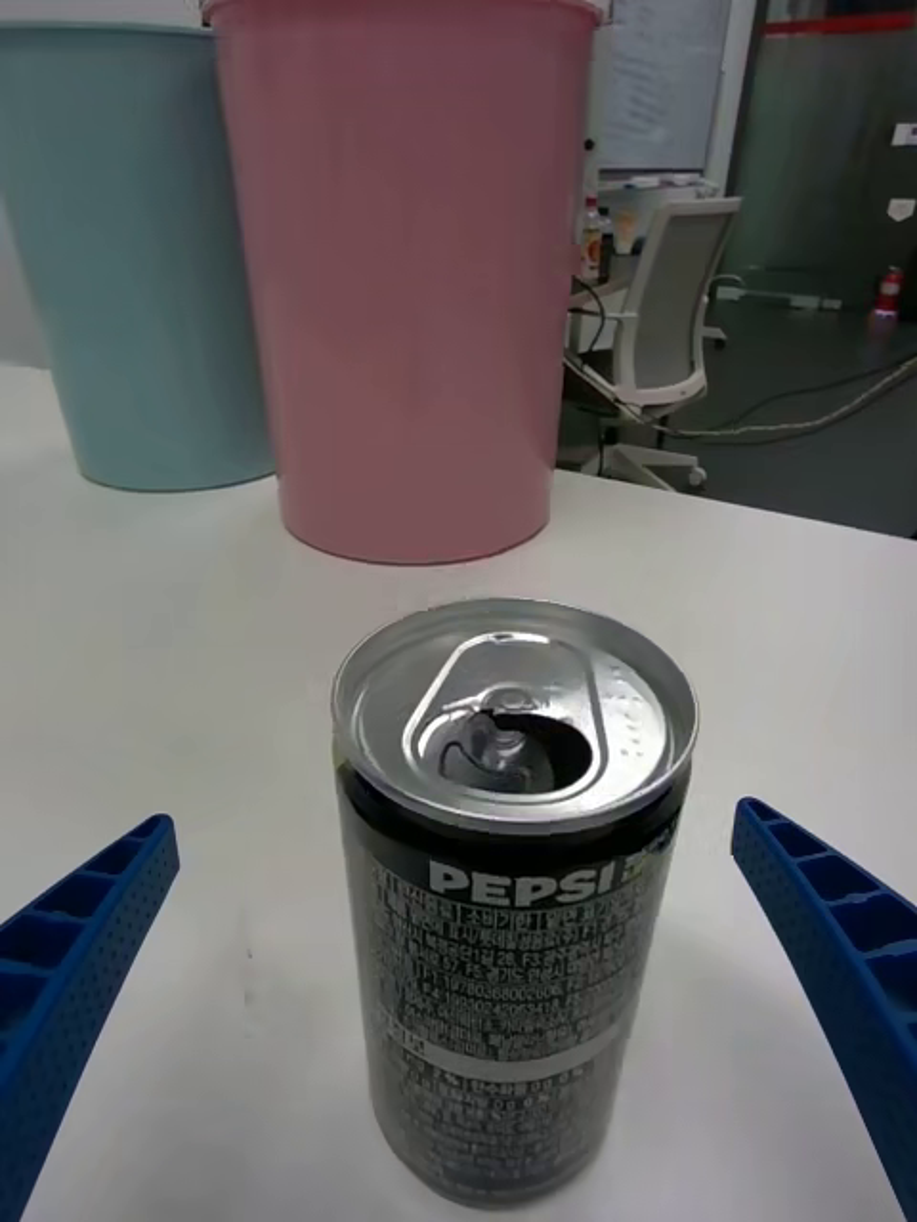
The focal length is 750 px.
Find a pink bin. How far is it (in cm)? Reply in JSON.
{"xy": [409, 218], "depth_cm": 28.5}
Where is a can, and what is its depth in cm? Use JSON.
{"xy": [511, 821], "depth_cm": 8.8}
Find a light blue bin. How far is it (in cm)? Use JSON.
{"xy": [115, 180], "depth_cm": 35.5}
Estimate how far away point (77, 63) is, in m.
0.330
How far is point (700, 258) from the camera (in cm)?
216.4
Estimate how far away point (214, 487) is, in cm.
44.9
